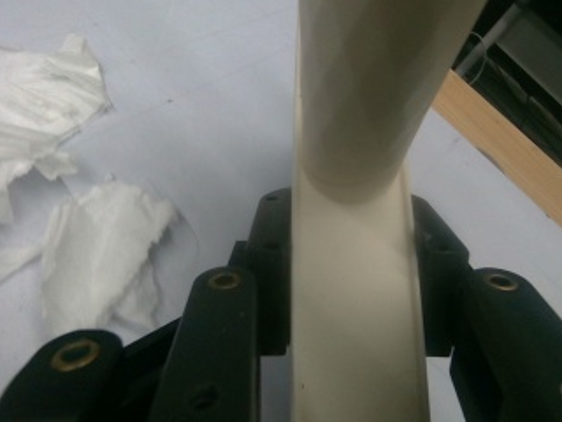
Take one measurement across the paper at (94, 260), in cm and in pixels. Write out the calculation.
Actual span: about 3.8 cm
Edges: (45, 249), (149, 272)
Apparent span = sqrt((149 - 45)^2 + (272 - 249)^2) = 107 px
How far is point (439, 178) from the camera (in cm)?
23.8
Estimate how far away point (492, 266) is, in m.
0.219
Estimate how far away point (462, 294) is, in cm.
7.3
